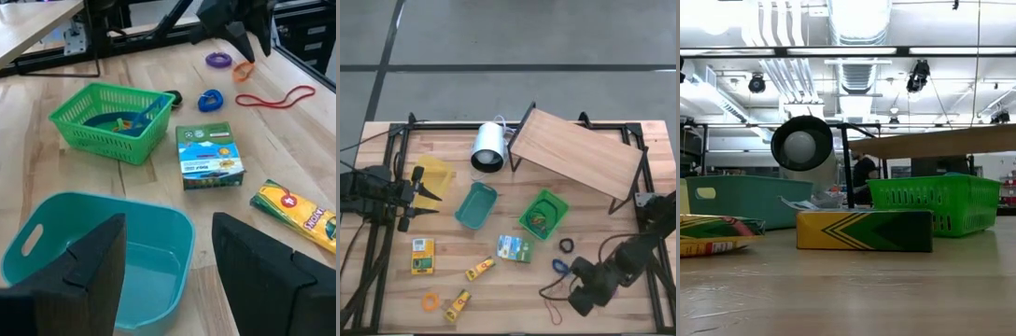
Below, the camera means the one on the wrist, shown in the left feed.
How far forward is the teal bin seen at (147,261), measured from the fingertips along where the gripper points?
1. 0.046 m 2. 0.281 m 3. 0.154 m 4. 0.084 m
3.
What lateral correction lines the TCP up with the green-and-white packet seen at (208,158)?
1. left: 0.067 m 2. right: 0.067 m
2.
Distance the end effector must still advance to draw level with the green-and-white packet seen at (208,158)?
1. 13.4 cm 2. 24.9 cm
2.
